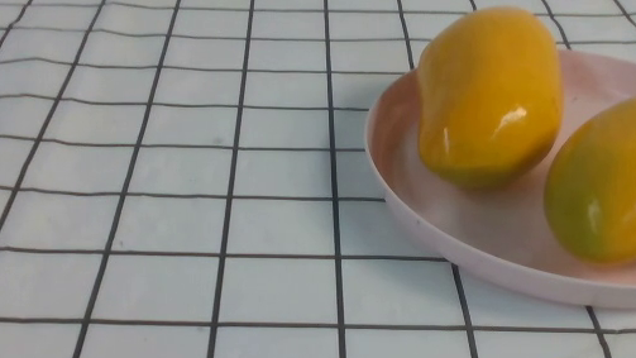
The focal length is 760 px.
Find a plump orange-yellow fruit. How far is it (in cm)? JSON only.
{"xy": [491, 81], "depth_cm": 30.7}
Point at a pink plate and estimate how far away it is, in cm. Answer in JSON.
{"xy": [491, 233], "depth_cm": 31.7}
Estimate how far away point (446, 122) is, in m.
0.31
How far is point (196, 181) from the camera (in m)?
0.35
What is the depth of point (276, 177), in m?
0.35
